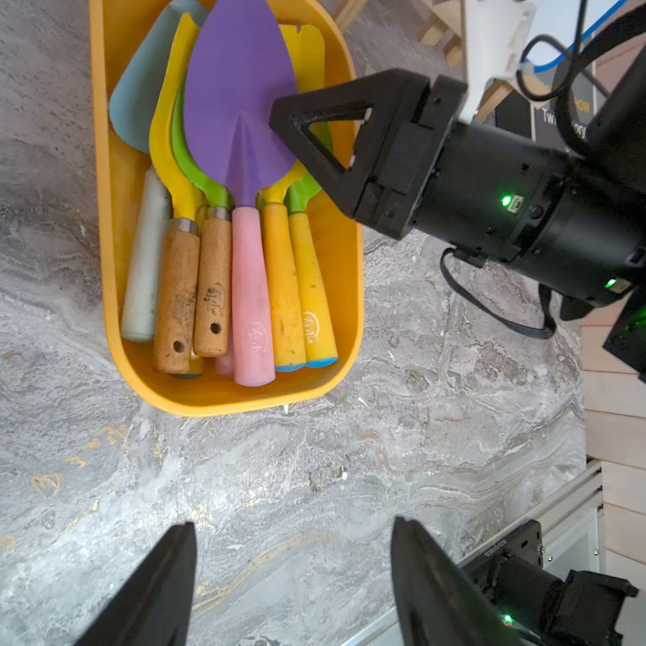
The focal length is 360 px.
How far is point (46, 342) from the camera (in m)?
0.216
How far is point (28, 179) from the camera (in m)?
0.211
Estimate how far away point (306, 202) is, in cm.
25.7
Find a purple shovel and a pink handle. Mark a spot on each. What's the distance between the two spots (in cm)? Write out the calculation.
Purple shovel: pixel (240, 68), depth ≈ 20.4 cm
Pink handle: pixel (251, 301), depth ≈ 21.9 cm
Gap across the image ≈ 12.2 cm
Depth gap = 21.9 − 20.4 = 1.5 cm
Distance = √(gap across the image² + depth gap²) = √(12.2² + 1.5²) = 12.3 cm
